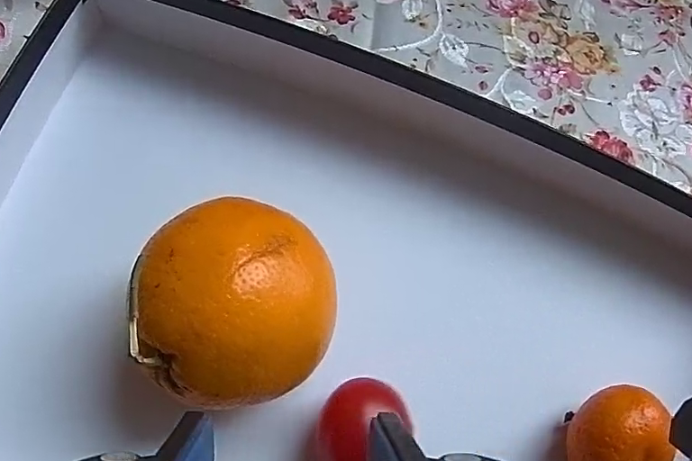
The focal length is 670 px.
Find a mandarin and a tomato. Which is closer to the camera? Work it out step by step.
Mandarin: at (232, 288), depth ≈ 18.6 cm
Tomato: at (341, 434), depth ≈ 21.2 cm
Comparison: 18.6 < 21.2
Closer to the camera: mandarin
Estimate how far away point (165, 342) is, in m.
0.185
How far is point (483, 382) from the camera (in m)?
0.244
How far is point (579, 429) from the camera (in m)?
0.220
